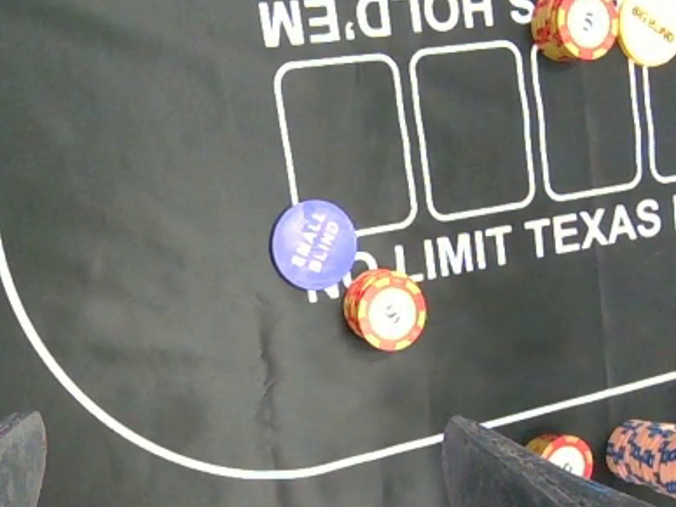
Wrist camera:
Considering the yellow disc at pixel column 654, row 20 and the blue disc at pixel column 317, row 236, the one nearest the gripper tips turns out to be the blue disc.
